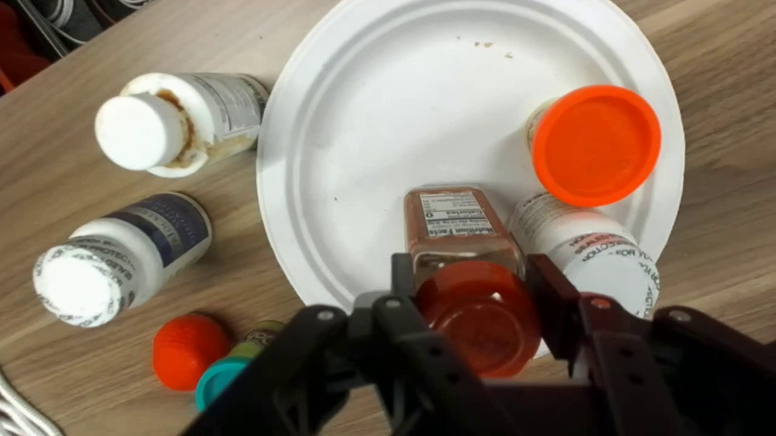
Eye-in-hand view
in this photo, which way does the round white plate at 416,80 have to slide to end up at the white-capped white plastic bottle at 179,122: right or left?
left
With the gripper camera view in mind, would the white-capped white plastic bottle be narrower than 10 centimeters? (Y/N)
Y
